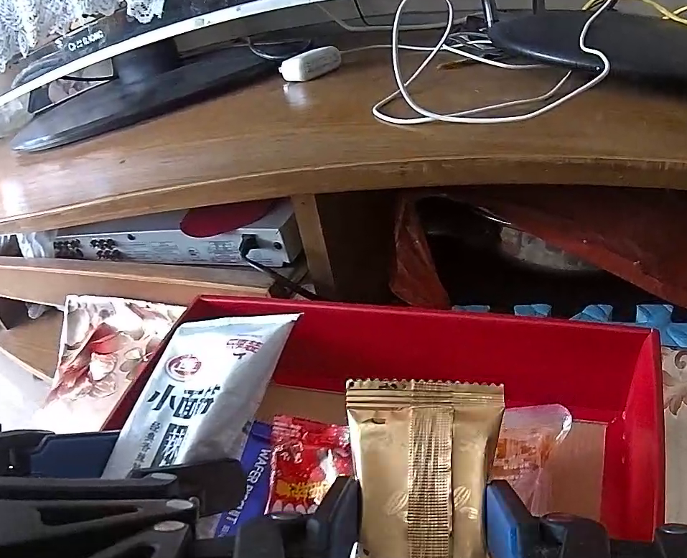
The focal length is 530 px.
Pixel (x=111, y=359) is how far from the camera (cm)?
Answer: The estimated depth of pixel (x=111, y=359) from the camera is 43.1 centimeters.
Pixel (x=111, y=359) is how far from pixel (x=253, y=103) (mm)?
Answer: The 3D distance between pixel (x=253, y=103) and pixel (x=111, y=359) comes to 259 millimeters.
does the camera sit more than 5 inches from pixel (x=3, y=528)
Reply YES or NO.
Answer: NO
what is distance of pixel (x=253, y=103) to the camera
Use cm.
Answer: The z-distance from the camera to pixel (x=253, y=103) is 47.7 centimeters.
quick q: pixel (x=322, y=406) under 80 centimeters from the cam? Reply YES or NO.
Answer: YES
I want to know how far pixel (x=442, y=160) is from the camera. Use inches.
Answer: Relative to the camera, pixel (x=442, y=160) sits at a depth of 11.6 inches.
